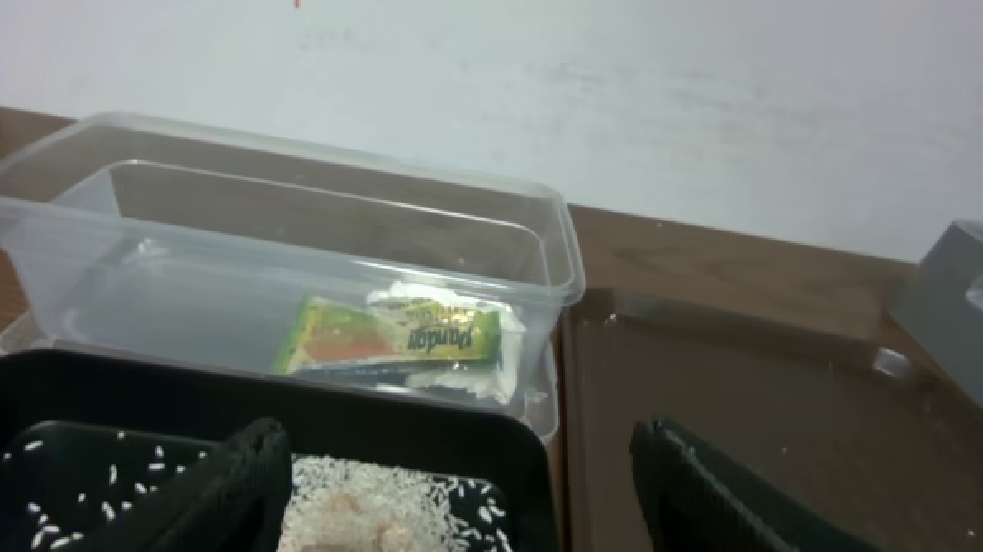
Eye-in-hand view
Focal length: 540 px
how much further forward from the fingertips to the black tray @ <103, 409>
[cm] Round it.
14cm forward.
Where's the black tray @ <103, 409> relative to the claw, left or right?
The black tray @ <103, 409>? left.
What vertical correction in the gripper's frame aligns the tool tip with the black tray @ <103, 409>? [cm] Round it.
Move the gripper 12cm down.
